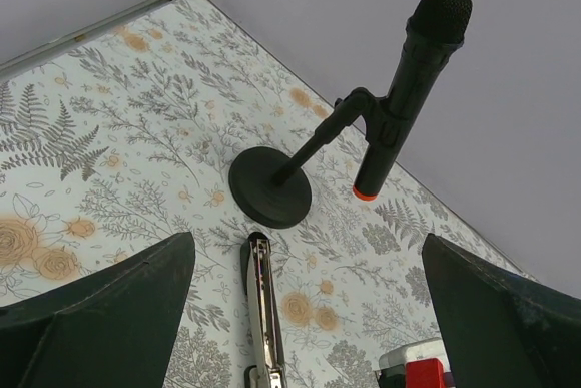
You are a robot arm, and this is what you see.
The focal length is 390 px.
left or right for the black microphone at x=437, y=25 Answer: right
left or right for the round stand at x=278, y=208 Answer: left
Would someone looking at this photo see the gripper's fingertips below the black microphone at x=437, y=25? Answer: yes
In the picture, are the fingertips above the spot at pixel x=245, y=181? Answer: no
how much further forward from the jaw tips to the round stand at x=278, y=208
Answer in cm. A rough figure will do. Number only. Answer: 22
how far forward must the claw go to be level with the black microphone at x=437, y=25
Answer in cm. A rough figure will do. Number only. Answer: 22
